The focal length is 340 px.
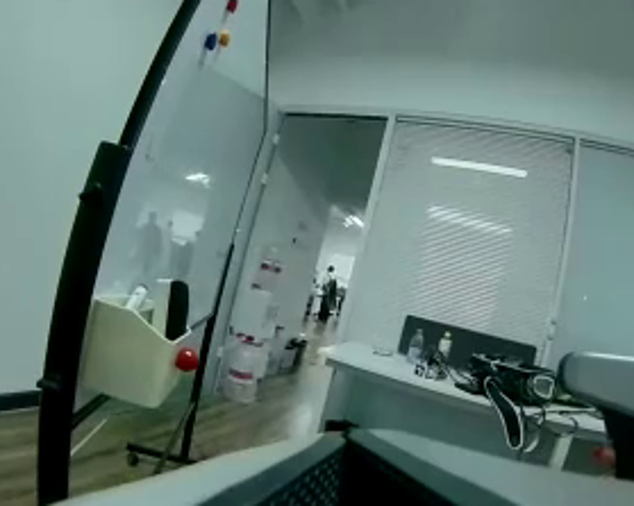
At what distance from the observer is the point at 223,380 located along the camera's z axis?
8.407 ft

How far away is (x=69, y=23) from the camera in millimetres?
1291

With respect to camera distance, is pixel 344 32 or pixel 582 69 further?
pixel 344 32

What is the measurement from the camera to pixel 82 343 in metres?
0.317

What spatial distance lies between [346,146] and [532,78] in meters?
1.727

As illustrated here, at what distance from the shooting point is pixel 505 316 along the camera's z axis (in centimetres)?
183.5

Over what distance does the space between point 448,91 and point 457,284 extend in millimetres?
1369

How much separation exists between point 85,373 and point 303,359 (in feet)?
13.308

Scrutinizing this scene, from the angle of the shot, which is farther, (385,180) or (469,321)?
(385,180)

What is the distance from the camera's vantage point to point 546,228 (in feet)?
6.022

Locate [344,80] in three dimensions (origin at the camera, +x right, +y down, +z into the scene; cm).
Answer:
(20.5, -136.7, 254.0)

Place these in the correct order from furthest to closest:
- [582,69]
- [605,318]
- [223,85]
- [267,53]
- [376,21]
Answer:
[376,21] → [582,69] → [605,318] → [267,53] → [223,85]

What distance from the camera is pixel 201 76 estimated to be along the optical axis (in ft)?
1.642

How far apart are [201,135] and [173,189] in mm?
136

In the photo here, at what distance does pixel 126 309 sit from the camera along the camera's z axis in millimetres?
349

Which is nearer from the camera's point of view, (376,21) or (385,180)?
(385,180)

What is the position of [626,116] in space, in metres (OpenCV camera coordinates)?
(2.025, -0.934, 1.695)

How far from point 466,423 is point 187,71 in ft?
6.916

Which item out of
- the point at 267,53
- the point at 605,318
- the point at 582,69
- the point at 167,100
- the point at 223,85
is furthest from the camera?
the point at 582,69

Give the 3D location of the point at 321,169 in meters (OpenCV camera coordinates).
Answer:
(0.042, -0.840, 3.352)

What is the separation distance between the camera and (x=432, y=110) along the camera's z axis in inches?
87.79

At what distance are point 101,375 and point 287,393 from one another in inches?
113.41

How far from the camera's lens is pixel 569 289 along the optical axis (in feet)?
5.615
